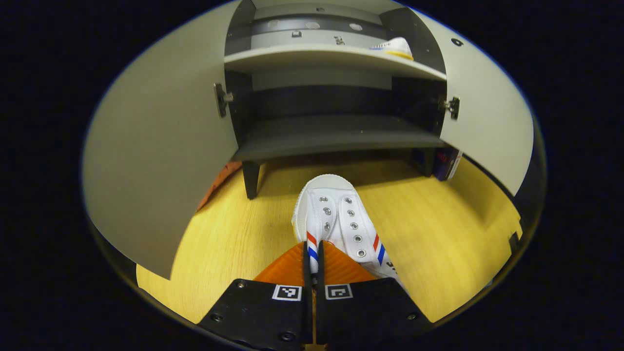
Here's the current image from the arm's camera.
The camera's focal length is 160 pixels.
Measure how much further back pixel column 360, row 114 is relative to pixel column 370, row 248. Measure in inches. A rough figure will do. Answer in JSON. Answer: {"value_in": 12}
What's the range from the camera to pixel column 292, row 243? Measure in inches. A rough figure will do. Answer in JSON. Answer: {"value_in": 9}
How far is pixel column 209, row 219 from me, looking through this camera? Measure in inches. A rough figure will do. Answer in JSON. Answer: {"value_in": 10}
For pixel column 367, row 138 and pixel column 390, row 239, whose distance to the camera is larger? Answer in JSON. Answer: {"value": "pixel column 367, row 138"}
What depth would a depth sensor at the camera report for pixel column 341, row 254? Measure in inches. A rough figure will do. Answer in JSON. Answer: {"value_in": 4}
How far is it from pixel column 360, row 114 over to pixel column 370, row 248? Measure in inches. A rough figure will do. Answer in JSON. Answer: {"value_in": 17}
